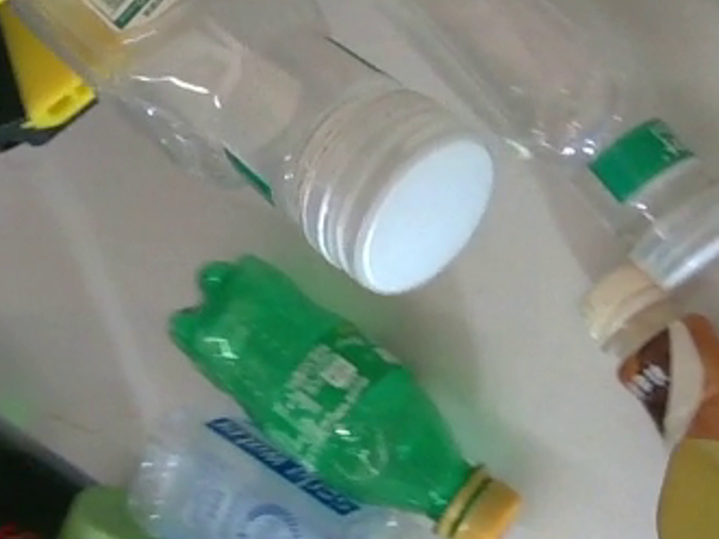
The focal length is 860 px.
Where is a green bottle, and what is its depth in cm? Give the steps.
Location: (333, 400)
Edges: (202, 294), (501, 536)
Size in pixels = √((501 - 202)² + (536 - 294)²) = 385 px
Real size ≈ 15.5 cm
Distance from the camera = focal length × real size / size in pixels = 860 × 15.5 / 385 = 34.6 cm
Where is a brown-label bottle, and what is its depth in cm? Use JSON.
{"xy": [696, 390], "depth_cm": 28.2}
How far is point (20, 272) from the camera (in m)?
0.51
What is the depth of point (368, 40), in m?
0.41
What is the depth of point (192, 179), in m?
0.45
